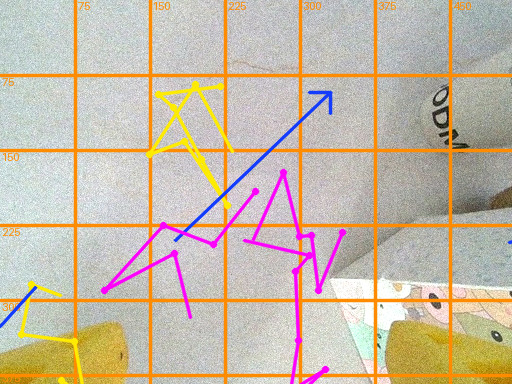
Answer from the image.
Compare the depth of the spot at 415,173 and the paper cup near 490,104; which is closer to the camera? The paper cup near 490,104
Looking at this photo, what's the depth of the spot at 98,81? 22.5 cm
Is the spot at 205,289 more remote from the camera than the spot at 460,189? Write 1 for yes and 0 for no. 0
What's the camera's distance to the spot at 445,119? 32.0 cm
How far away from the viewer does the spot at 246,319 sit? 24.3 cm
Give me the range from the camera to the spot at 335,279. 26.7 cm
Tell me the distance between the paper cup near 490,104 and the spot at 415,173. 7.9 cm
